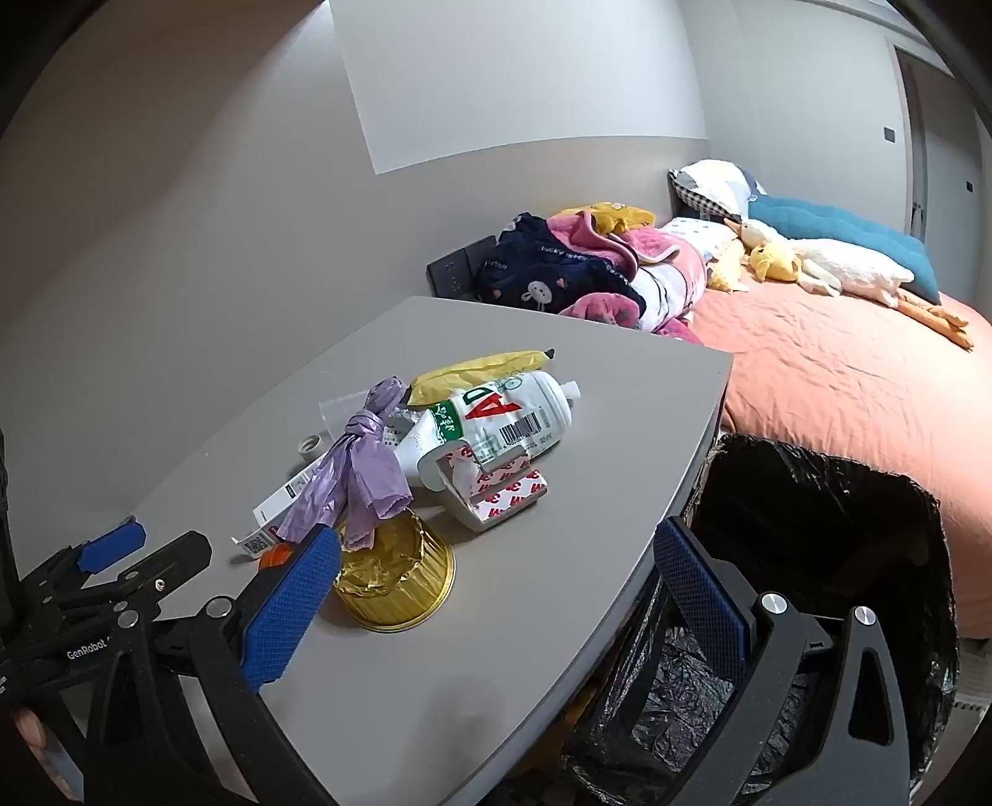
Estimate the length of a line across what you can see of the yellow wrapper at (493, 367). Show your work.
Actual size ≈ 12.9 cm
Opposite edges: (411, 395), (542, 351)
Size in pixels = sqrt((542 - 411)^2 + (395 - 351)^2) = 138 px
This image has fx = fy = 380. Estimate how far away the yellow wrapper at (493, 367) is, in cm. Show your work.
Depth = focal length * actual size / size in pixels = 380 * 12.9 / 138 = 35.5 cm
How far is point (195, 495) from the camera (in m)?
0.33
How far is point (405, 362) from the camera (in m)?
0.44
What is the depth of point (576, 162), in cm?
83.1
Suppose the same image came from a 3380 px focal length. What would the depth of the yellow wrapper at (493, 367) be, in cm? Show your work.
Depth = focal length * actual size / size in pixels = 3380 * 12.9 / 138 = 316.0 cm
